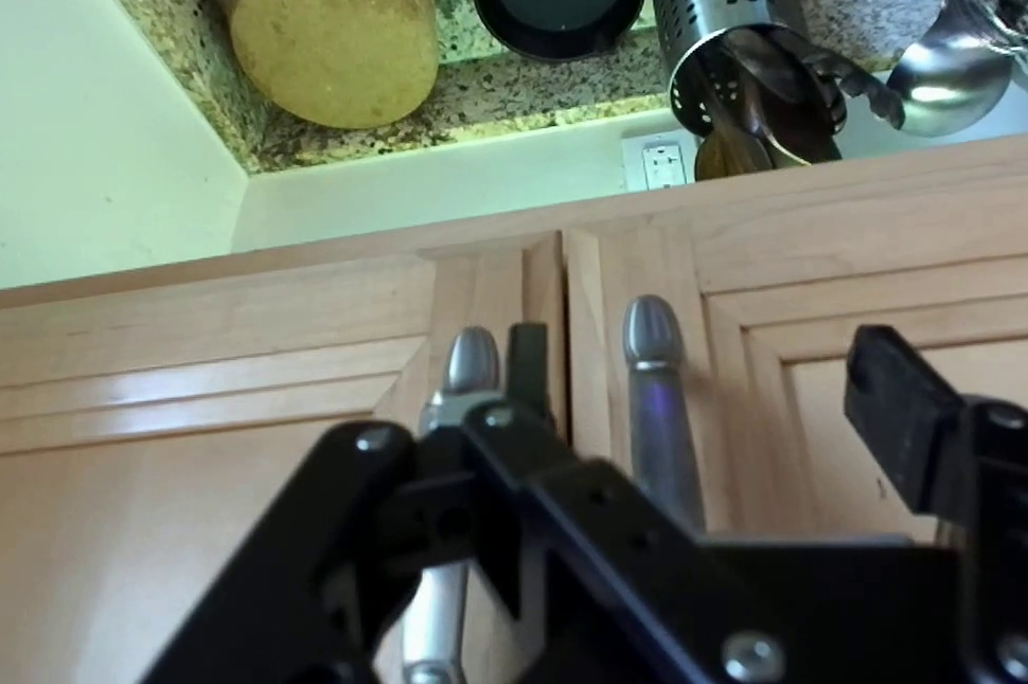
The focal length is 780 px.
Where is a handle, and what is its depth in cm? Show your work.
Pixel: (655, 352)
Edges: (630, 419), (687, 412)
Size in the image = √((687 - 630)² + (419 - 412)²) = 57 px
Actual size ≈ 1.4 cm
Depth = focal length × actual size / size in the image = 780 × 1.4 / 57 = 19.2 cm
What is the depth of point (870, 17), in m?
0.72
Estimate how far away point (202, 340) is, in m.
0.25
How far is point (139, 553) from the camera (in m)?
0.22
